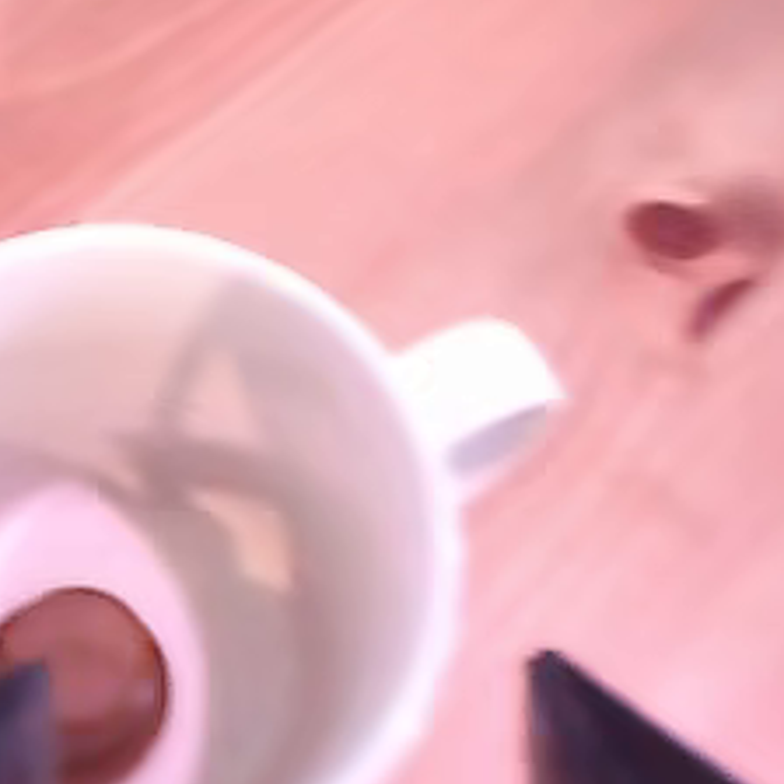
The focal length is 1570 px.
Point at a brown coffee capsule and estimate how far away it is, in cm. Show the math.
Pixel: (78, 673)
Opposite edges: (17, 612), (140, 760)
Apparent span = √((140 − 17)² + (760 − 612)²) = 192 px
True span ≈ 3.0 cm
Depth = focal length × true span / apparent span = 1570 × 3.0 / 192 = 24.5 cm
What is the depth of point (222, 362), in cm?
20.2
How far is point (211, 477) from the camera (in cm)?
24.0
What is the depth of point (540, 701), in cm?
12.1
